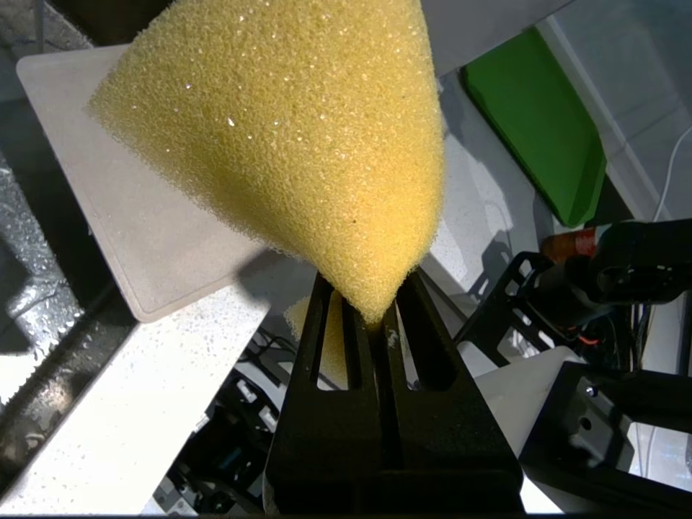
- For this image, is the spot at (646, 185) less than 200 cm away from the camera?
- yep
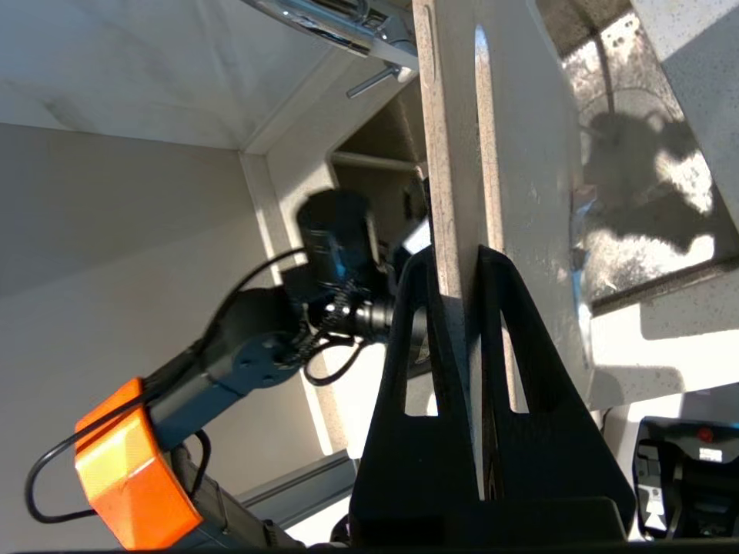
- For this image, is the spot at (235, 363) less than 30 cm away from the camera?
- nope
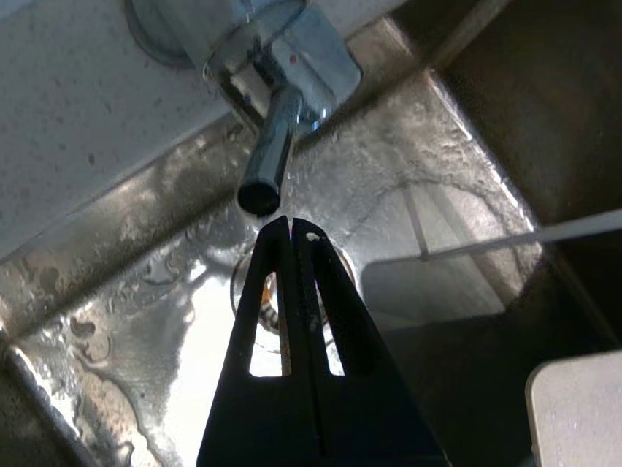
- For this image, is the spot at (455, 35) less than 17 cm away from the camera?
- nope
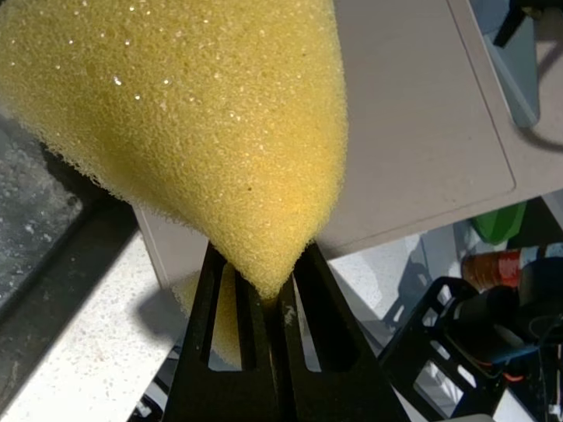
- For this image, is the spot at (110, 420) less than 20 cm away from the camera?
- nope
